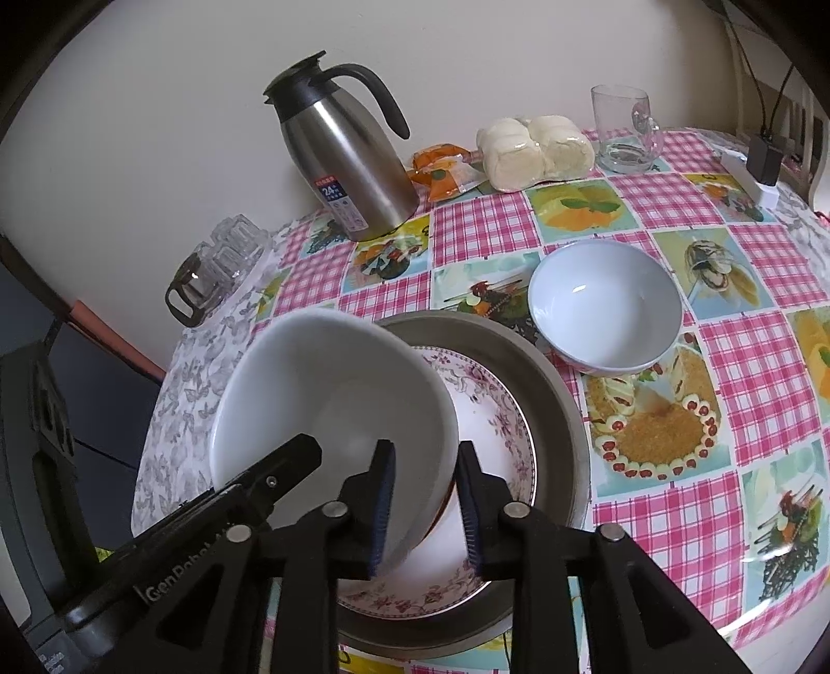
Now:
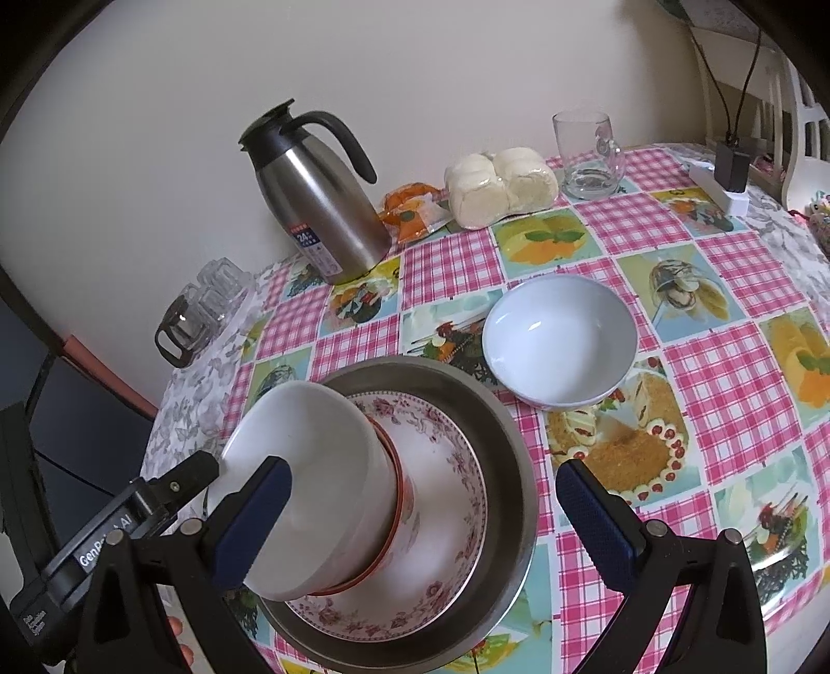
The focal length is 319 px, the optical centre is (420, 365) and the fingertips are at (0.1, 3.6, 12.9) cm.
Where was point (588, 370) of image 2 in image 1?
[631, 337]
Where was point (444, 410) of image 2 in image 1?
[490, 368]
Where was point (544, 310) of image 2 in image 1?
[588, 275]
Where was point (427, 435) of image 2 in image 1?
[467, 395]
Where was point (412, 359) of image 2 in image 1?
[454, 314]
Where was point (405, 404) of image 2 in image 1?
[446, 360]
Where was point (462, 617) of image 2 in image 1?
[505, 591]
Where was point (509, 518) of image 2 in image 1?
[554, 486]
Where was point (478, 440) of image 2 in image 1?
[524, 401]
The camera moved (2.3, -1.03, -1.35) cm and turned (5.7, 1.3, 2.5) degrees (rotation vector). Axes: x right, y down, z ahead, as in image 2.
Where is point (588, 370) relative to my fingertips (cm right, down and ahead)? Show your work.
Match in image 1: (631, 337)
Lens distortion: too large to triangulate
Estimated depth ≈ 22.5 cm
Right of the camera ≈ 13.0 cm
Down from the camera ≈ 0.3 cm
Offset = (right, down, depth) - fingertips = (13.0, 0.3, 22.5) - (0.1, 3.6, 12.9) = (12.9, -3.3, 9.6) cm
Is that point where the fingertips would close? no
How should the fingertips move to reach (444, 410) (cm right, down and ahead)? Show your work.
Match in image 1: (490, 368)
Lens distortion: small
Without the rotation = (490, 368) rotated by (-5.7, -1.3, -2.5) degrees = (484, 397)
Disparity in x = 484 - 444 = 40 px
Pixels from centre = 484 - 420 = 64 px
Depth = (focal length × move right - pixels from centre × move ahead) / disparity = (319 × 2.3 - 64 × (-1.35)) / 40 = (733.7 - (-86.4)) / 40 = 820.1 / 40 = 20.5 cm
Right of the camera = (x - centre x) × depth / focal length = (444 - 420) × 20.5 / 319 = 1.5 cm
Down from the camera = (y - centre y) × depth / focal length = (410 - 365) × 20.5 / 319 = 2.9 cm
Offset = (right, down, depth) - fingertips = (1.5, 2.9, 20.5) - (0.1, 3.6, 12.9) = (1.4, -0.7, 7.6) cm
Is that point where the fingertips would close? no
